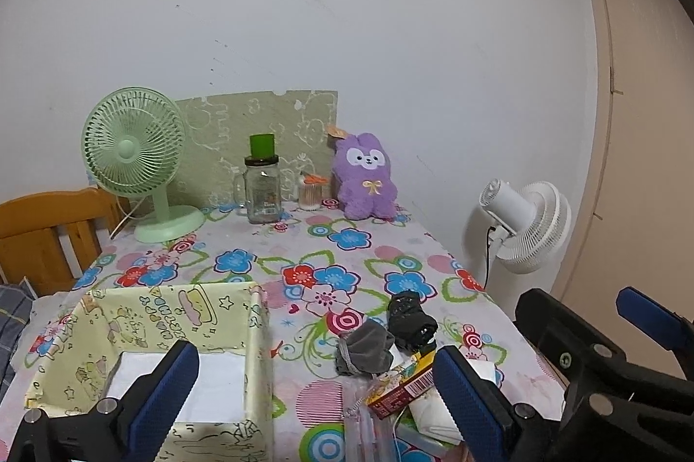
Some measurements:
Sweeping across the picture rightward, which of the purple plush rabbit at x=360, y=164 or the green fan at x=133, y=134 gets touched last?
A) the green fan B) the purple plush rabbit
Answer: B
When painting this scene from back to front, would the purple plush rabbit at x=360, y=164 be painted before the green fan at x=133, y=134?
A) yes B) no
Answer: A
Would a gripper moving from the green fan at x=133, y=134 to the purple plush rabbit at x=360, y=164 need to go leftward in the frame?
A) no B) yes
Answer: A
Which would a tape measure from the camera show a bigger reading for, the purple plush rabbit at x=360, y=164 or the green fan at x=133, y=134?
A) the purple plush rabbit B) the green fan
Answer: A
